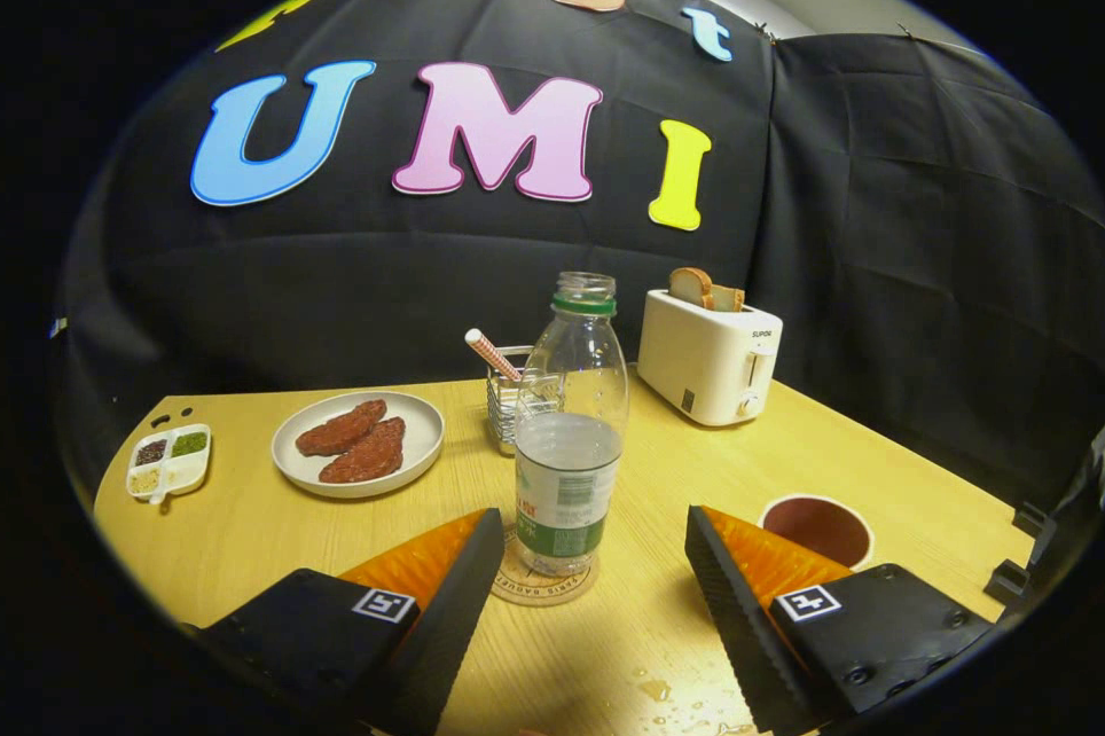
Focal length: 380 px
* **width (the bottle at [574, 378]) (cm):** 5.4
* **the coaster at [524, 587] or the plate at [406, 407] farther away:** plate
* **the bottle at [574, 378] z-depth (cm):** 16.9
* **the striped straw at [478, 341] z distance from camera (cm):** 29.5
